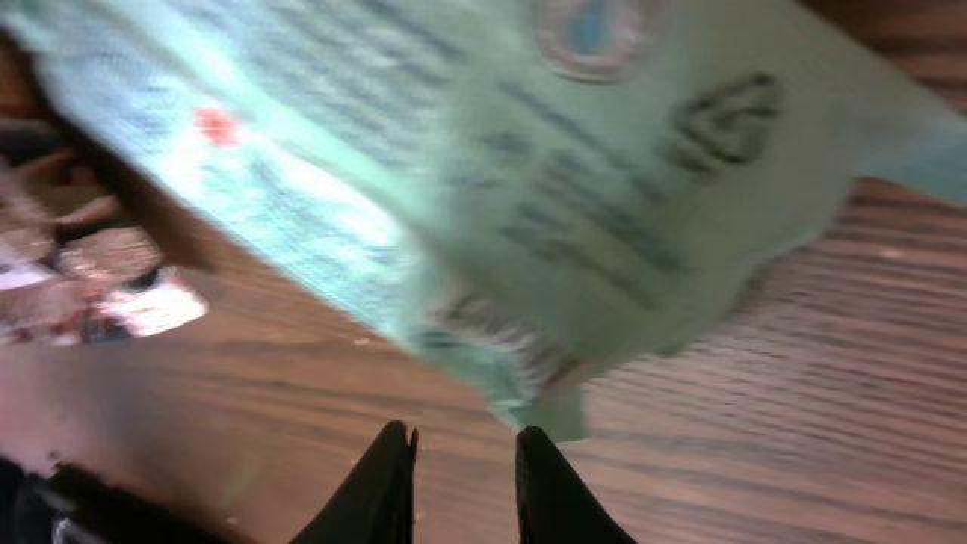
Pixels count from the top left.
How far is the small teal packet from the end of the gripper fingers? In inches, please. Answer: 2.7 in
